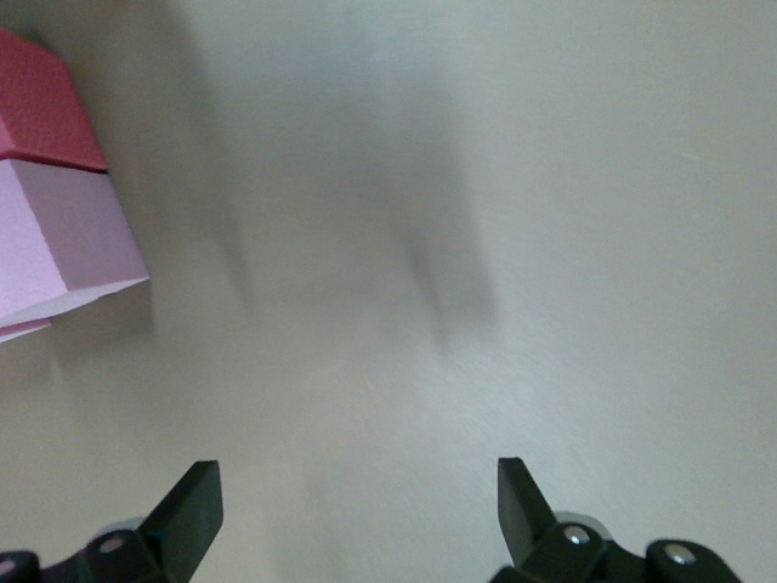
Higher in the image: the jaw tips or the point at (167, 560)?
the jaw tips
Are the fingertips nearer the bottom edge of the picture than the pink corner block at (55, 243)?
yes
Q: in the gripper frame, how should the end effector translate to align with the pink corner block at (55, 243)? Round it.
left by 13 centimeters and up by 8 centimeters
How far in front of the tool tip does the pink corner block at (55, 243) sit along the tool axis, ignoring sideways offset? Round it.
4 centimeters
